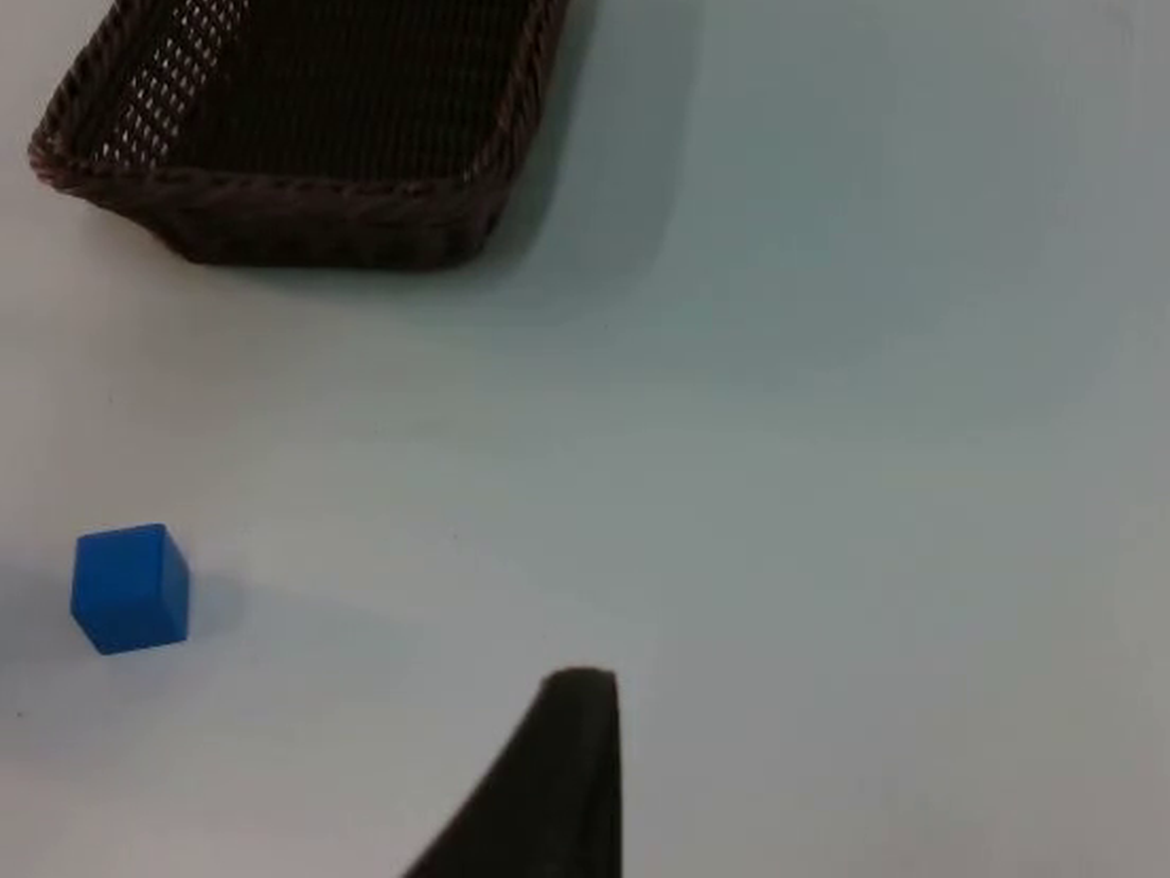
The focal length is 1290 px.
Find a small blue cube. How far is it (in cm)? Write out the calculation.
Location: (130, 588)
Edge pixels: (119, 528), (139, 650)
Size in the image = √((139 − 119)² + (650 − 528)²) = 124 px
Physical size ≈ 4.1 cm
Depth = focal length × physical size ÷ size in the image = 1290 × 4.1 ÷ 124 = 42.7 cm
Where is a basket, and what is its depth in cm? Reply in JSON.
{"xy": [340, 51], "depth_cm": 63.3}
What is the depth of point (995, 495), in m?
0.48
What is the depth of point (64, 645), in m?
0.44
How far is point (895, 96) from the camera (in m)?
0.64
